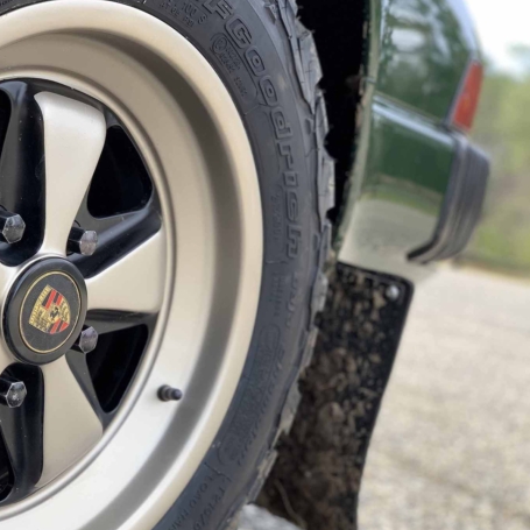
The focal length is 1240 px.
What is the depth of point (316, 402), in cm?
120.6
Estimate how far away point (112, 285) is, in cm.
92.3
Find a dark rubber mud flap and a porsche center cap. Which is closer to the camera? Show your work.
Dark rubber mud flap: at (338, 408), depth ≈ 118.6 cm
Porsche center cap: at (46, 311), depth ≈ 85.5 cm
Comparison: 85.5 < 118.6
Closer to the camera: porsche center cap
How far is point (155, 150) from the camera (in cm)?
94.7
